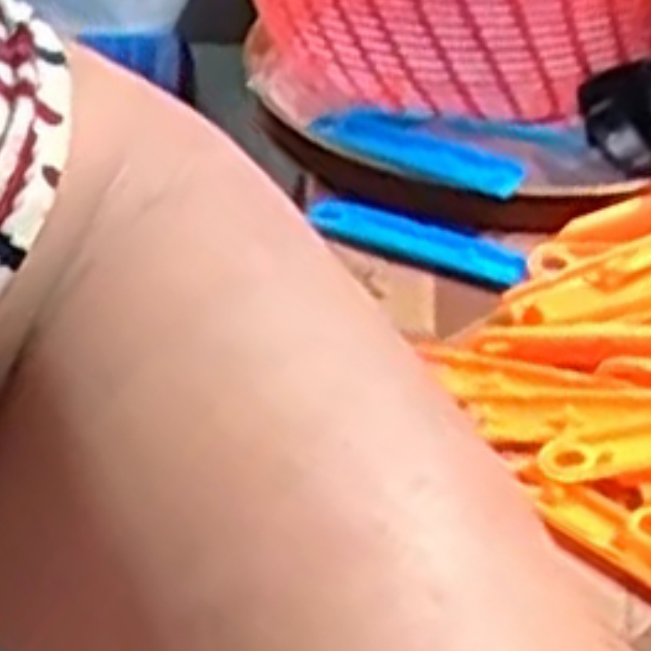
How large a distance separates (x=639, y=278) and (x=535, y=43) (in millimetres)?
88

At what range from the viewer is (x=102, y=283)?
0.254 meters

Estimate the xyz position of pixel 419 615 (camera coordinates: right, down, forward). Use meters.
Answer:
(0.012, 0.037, 0.206)

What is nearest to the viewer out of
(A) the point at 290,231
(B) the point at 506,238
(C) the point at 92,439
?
(C) the point at 92,439

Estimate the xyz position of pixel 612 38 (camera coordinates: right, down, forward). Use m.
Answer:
(0.083, -0.083, 0.485)

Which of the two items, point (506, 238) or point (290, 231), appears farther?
point (506, 238)

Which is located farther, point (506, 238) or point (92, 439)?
point (506, 238)

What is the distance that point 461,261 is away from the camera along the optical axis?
472 mm

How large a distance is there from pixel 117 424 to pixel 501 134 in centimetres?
27.6

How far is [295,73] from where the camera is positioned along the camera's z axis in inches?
21.03

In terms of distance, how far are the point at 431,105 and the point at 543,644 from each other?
310mm

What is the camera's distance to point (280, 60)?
54.2 cm

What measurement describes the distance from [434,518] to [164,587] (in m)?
0.038

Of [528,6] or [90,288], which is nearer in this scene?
[90,288]

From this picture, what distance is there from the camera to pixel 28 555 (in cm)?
25.4

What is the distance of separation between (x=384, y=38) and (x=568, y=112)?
0.198 feet

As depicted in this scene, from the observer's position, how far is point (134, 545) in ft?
0.735

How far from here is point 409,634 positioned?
204 mm

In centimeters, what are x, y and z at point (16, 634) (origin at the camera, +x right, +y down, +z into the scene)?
(-5.1, 5.1, 26.1)

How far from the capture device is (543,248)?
45.9 cm

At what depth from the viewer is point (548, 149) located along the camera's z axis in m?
0.489

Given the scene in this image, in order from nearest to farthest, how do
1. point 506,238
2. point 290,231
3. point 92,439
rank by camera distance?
point 92,439
point 290,231
point 506,238
